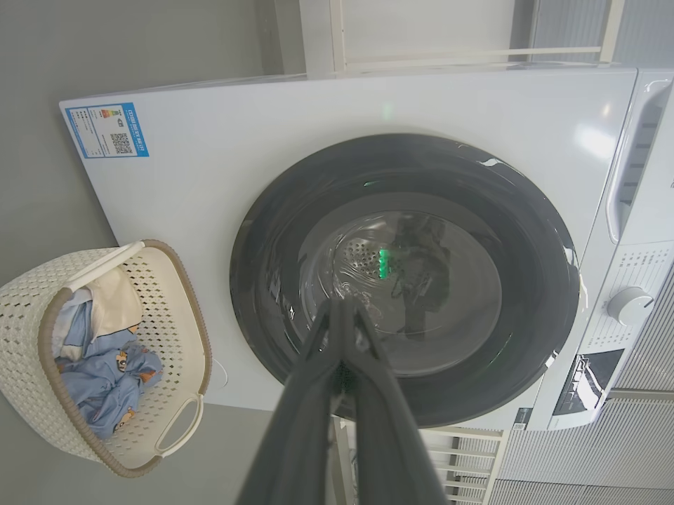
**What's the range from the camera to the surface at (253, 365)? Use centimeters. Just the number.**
63

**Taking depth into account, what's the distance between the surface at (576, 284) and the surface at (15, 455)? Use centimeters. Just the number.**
70

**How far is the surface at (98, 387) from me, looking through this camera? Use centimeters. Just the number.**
45

